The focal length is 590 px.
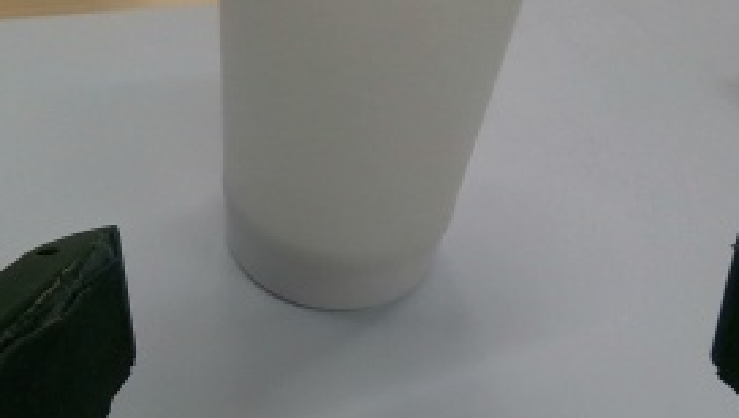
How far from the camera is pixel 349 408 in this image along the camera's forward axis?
0.18 metres

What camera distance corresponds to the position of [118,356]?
0.09m

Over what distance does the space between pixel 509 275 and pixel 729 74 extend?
0.844 feet

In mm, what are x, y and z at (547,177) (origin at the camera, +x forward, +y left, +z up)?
(281, -84, 14)

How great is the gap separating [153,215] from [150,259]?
2.2 cm

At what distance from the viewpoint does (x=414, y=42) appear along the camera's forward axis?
0.467ft

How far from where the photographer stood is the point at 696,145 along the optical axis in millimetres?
320

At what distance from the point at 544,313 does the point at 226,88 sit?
0.14 metres

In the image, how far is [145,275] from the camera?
0.21 meters

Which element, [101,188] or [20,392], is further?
[101,188]

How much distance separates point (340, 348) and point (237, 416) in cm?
4.1

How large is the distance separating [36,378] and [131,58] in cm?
27.1

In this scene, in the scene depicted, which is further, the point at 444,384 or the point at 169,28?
the point at 169,28

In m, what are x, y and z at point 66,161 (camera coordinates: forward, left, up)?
(0.246, 0.127, 0.020)

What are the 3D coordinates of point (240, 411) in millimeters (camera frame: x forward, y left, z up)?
(179, 40, -63)

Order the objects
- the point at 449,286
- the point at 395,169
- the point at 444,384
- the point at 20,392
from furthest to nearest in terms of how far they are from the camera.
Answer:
the point at 449,286 > the point at 444,384 > the point at 395,169 > the point at 20,392

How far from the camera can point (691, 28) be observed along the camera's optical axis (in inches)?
16.79

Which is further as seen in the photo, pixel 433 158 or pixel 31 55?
pixel 31 55

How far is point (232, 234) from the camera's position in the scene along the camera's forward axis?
0.706 feet

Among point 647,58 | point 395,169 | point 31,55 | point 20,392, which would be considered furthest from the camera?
point 647,58

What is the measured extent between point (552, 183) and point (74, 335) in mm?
242

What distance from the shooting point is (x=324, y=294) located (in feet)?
0.67

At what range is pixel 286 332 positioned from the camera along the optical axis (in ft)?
0.66
